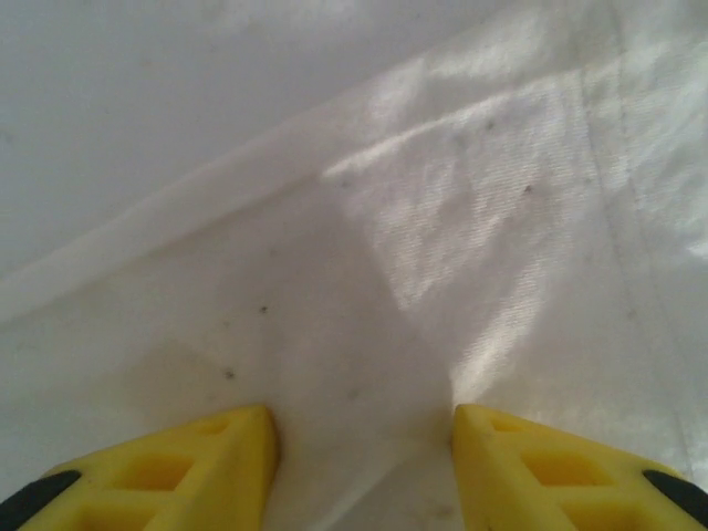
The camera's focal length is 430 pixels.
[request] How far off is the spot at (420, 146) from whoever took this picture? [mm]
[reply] 88 millimetres.
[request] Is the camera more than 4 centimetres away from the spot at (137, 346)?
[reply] Yes.
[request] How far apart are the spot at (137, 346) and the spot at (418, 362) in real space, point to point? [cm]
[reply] 5.8 centimetres.
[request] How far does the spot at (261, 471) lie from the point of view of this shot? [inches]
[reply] 3.5 inches.
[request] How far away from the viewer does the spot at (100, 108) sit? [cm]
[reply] 8.0 centimetres.
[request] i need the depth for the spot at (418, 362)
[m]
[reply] 0.094 metres.
